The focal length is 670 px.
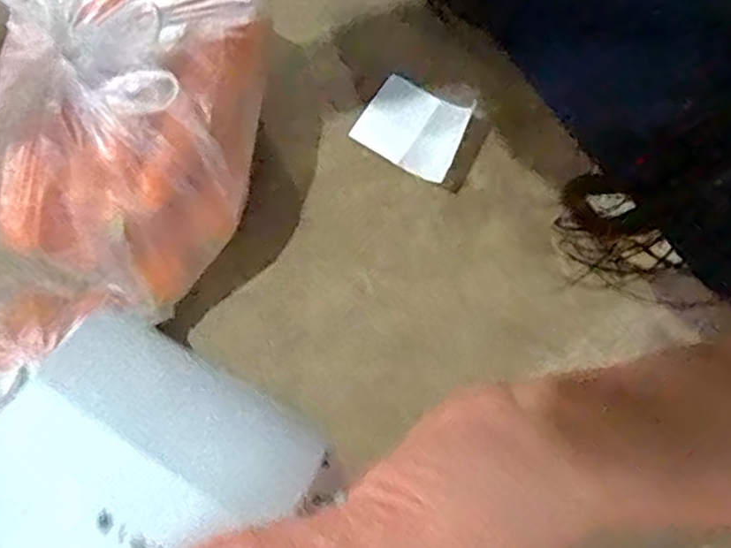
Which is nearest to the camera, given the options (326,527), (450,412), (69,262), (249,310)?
(326,527)

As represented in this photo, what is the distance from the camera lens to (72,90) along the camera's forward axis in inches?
17.77

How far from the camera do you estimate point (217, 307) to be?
1.744ft

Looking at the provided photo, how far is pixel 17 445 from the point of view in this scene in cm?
14.9

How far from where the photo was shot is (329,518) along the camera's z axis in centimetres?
15.4

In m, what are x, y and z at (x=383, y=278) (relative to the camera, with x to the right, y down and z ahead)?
(0.014, 0.004, 0.540)

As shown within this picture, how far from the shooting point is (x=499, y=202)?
1.804ft

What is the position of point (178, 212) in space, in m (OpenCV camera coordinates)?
(-0.132, -0.044, 0.471)

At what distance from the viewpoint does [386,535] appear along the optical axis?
149 mm

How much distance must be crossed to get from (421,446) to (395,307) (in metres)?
0.362

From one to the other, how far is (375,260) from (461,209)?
83mm

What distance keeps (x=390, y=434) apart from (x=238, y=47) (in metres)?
0.303

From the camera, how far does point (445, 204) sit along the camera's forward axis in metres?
0.553

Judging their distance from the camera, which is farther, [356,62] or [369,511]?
[356,62]

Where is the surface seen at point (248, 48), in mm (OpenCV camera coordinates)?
(-86, -167, 492)

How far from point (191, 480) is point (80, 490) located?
2.5cm

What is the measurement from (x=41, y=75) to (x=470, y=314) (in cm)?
35.8

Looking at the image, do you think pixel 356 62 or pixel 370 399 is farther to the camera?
pixel 356 62

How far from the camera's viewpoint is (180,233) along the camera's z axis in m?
0.476

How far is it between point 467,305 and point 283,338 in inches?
5.77

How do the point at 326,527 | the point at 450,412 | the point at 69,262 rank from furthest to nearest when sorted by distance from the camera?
the point at 69,262, the point at 450,412, the point at 326,527

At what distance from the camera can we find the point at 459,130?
54.7 cm

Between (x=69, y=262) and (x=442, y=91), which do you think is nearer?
(x=69, y=262)
